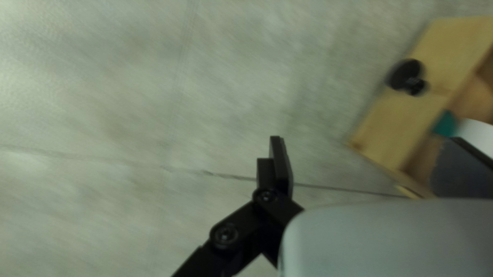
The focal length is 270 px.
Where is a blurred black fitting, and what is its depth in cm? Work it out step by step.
Location: (407, 76)
Edge pixels: (393, 70), (426, 81)
Size in the image = √((426 - 393)² + (81 - 70)²) = 35 px
True size ≈ 3.1 cm
Distance = focal length · true size / size in the image = 270 · 3.1 / 35 = 23.9 cm
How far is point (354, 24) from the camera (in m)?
0.26
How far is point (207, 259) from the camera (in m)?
0.09
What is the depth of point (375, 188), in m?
0.34
